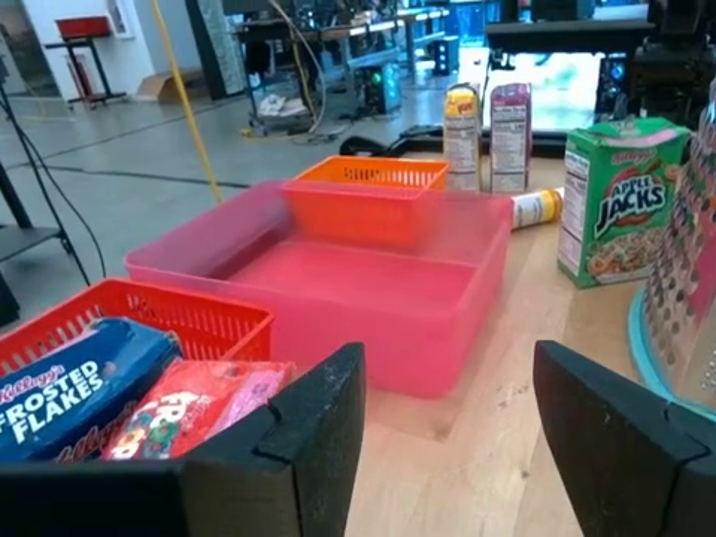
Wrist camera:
How far forward along the gripper's axis does the green carton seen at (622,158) sit relative to the gripper's fingertips?
A. 5.3 inches
B. 2.8 inches
C. 1.5 inches
D. 9.8 inches
D.
What left-right and up-down translation of the end effector aligns it with the green carton, leaving depth alone?
A. right: 5.7 inches, then up: 0.6 inches
B. left: 5.7 inches, then up: 0.6 inches
A.
My fingers vs the pink tray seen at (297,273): how far apart, left to right?
A. left: 4.2 inches
B. right: 4.2 inches
A.
